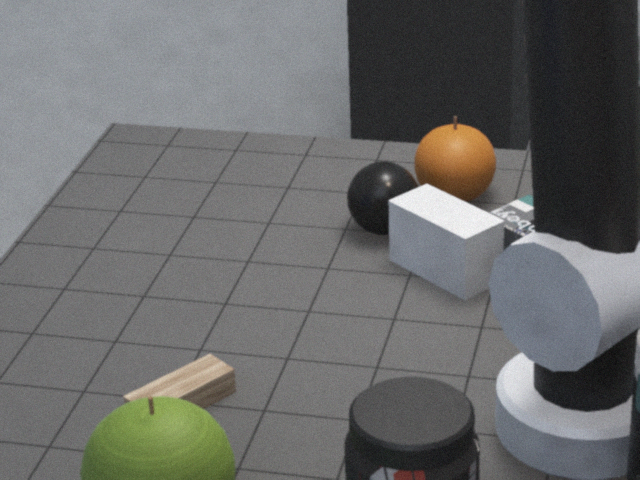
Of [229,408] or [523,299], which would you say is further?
[229,408]

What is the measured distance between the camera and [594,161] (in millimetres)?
804

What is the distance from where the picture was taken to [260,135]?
1288 millimetres

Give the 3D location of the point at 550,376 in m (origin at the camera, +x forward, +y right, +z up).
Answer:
(0.874, 0.129, -0.076)

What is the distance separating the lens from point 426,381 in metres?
0.758

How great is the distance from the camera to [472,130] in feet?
3.786

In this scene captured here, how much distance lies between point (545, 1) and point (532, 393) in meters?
0.235

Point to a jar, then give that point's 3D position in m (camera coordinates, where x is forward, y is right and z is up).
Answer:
(412, 432), at (0.722, 0.043, -0.089)

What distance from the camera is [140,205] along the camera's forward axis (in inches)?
46.69

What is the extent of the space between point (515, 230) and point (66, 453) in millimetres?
335

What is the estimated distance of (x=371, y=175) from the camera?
1.106 metres

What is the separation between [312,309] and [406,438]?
33.3 centimetres

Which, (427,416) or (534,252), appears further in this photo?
(534,252)

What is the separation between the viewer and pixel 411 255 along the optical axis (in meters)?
1.078

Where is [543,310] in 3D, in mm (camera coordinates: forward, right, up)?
(840, 120, -38)

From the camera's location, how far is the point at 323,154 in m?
1.252

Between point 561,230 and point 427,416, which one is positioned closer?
point 427,416

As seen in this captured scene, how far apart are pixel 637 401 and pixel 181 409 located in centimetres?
23.8
